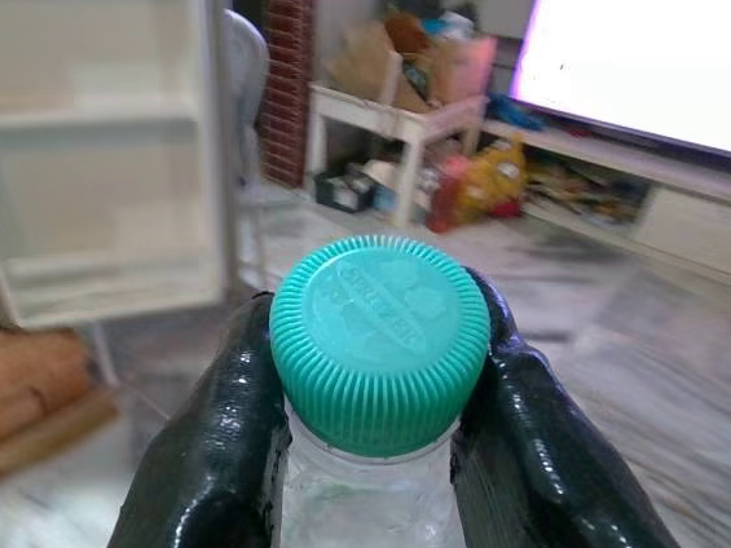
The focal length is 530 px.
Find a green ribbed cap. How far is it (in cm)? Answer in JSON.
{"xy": [381, 319], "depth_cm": 7.3}
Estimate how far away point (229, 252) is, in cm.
97.1
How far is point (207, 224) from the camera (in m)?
0.927
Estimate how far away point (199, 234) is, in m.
0.956
